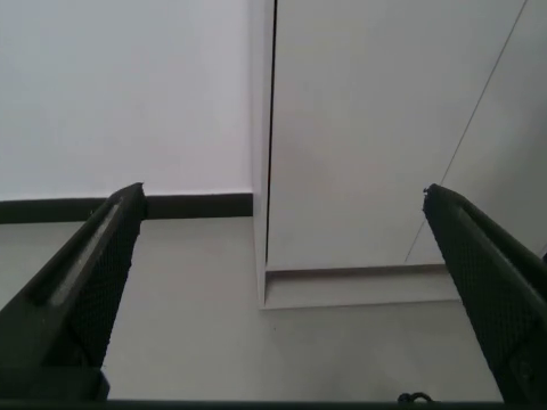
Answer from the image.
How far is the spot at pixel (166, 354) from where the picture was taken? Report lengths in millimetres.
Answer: Around 561 mm.
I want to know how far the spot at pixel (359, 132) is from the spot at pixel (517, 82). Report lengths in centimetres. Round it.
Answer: Around 16 cm.
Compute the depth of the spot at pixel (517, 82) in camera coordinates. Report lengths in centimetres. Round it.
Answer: Around 38 cm.
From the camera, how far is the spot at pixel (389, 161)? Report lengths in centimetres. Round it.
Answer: Around 43 cm.
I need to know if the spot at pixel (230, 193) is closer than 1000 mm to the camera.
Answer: Yes.
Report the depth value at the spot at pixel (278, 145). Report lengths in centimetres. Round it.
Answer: Around 39 cm.
